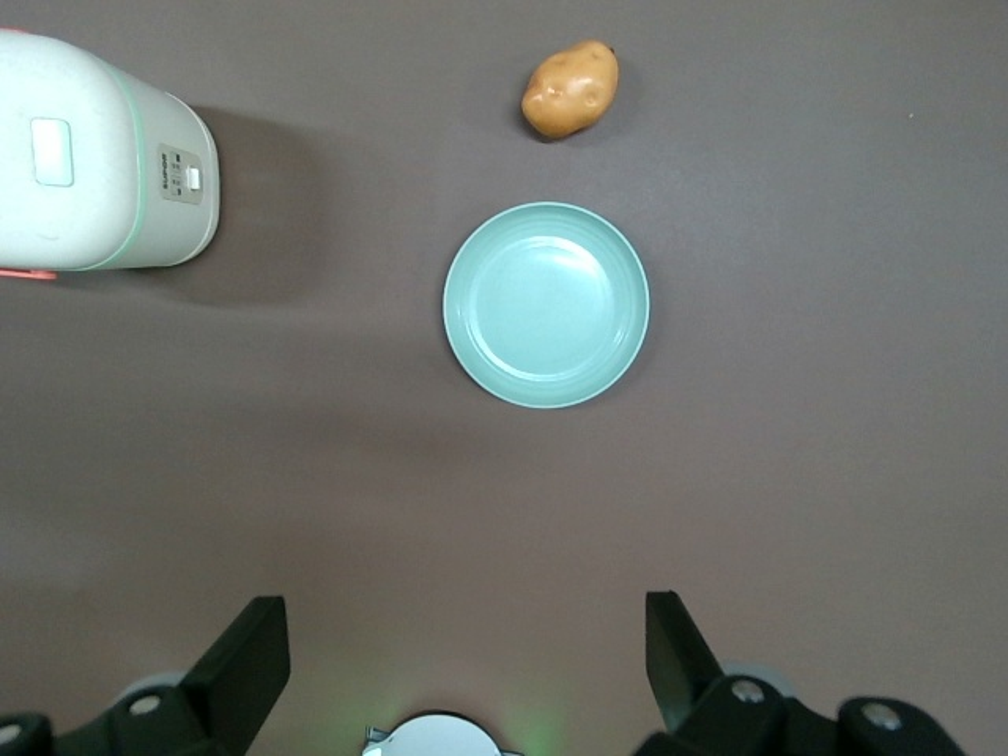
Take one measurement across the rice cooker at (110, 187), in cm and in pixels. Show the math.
Real size ≈ 14.6 cm
Opposite edges: (110, 65), (110, 268)
Size in the image = 268 - 65 = 203 px
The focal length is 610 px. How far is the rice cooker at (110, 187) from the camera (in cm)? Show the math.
Distance from the camera = focal length × real size / size in the image = 610 × 14.6 / 203 = 43.9 cm
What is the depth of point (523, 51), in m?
0.561
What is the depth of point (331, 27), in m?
0.562
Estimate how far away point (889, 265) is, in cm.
58.5
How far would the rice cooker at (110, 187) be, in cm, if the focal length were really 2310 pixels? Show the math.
Distance from the camera = focal length × real size / size in the image = 2310 × 14.6 / 203 = 166.1 cm
